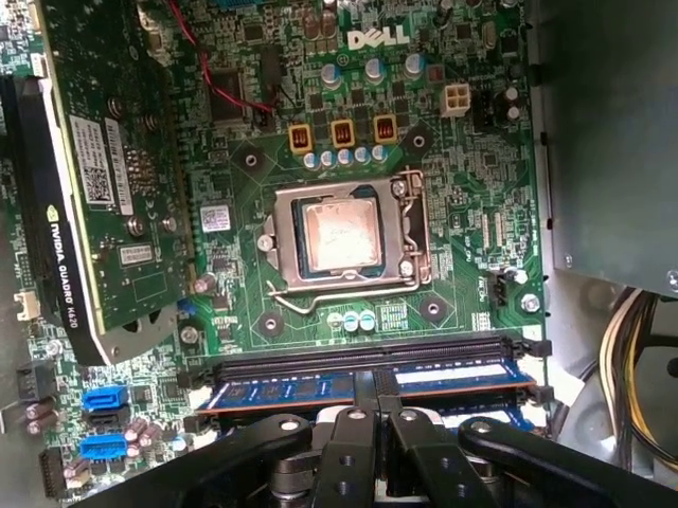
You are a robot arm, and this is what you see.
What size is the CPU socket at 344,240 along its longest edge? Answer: 7.3cm
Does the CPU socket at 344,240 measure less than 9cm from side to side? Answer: yes
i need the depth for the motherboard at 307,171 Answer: 18.5cm
